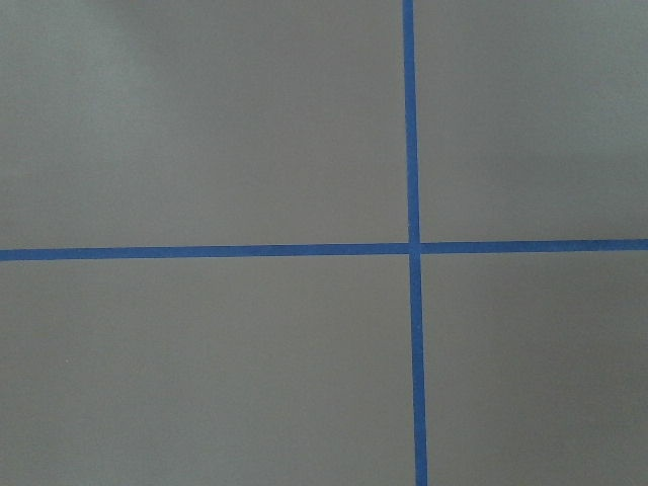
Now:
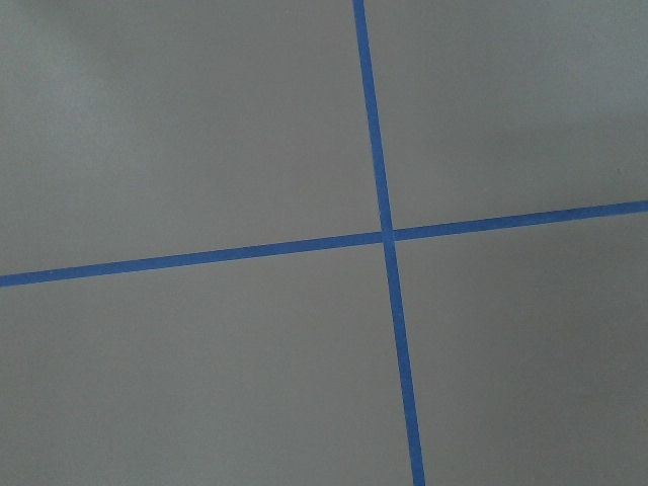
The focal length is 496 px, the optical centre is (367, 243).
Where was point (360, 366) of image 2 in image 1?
[375, 374]
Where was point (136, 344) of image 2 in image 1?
[154, 330]
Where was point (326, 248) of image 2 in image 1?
[352, 254]
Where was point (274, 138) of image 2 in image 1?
[312, 140]
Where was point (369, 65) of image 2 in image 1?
[411, 77]
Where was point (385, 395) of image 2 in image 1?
[396, 406]
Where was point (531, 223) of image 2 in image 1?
[557, 249]
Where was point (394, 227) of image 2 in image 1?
[421, 240]
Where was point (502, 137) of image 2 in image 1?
[537, 162]
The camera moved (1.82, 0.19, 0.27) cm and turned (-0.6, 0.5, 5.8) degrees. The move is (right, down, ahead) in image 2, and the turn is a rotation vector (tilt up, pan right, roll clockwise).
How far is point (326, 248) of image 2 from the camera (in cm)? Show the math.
Same point in image 1: (352, 254)
Lens distortion: small
Corrected for the turn = (352, 254) rotated by (0.6, -0.5, -5.8) degrees = (349, 250)
Parallax in x = 349 - 326 = 23 px
Pixels from centre = 349 - 367 = -18 px
Depth = (focal length · move right - pixels from centre · move ahead) / parallax = (496 · 1.82 - (-18) · 0.27) / 23 = (902.72 - (-4.86)) / 23 = 907.58 / 23 = 39.5 cm
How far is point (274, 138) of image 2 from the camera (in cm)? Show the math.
Same point in image 1: (312, 140)
Lens distortion: small
Corrected for the turn = (312, 140) rotated by (0.6, -0.5, -5.8) degrees = (297, 141)
Parallax in x = 297 - 274 = 23 px
Pixels from centre = 297 - 367 = -70 px
Depth = (focal length · move right - pixels from centre · move ahead) / parallax = (496 · 1.82 - (-70) · 0.27) / 23 = (902.72 - (-18.9)) / 23 = 921.62 / 23 = 40.1 cm
